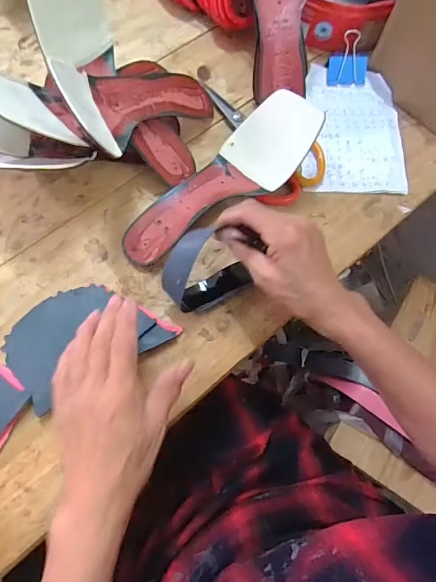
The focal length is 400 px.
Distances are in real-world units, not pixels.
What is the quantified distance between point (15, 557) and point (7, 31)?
0.602 metres

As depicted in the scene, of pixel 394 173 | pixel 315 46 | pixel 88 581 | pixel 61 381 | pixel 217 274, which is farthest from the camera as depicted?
pixel 315 46

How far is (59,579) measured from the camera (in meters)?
0.256

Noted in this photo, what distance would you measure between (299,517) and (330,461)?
0.126 m

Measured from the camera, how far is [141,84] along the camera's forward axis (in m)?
0.428

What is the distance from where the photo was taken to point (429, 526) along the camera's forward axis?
0.232 meters

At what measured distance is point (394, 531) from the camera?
240 millimetres

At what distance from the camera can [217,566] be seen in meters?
0.361

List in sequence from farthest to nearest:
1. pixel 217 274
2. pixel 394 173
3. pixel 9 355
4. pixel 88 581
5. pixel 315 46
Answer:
pixel 315 46 > pixel 394 173 > pixel 217 274 > pixel 9 355 > pixel 88 581

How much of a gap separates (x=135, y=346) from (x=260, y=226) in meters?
0.140

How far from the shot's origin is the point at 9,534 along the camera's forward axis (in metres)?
0.341

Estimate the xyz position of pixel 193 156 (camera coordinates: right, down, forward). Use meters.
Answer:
(-0.030, -0.163, 0.478)

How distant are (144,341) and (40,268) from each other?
0.140 m

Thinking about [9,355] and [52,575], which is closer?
[52,575]

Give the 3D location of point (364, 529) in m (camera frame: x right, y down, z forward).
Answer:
(0.093, 0.152, 0.252)

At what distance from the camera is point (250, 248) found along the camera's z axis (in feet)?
1.118

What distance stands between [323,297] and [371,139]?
0.943 feet

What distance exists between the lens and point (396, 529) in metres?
0.241

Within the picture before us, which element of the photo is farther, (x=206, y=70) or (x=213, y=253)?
(x=206, y=70)

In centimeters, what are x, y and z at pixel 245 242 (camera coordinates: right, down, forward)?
(2.4, -4.2, 34.2)

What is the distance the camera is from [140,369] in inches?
15.40

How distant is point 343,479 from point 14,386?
14.65 inches

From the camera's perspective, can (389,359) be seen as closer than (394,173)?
Yes
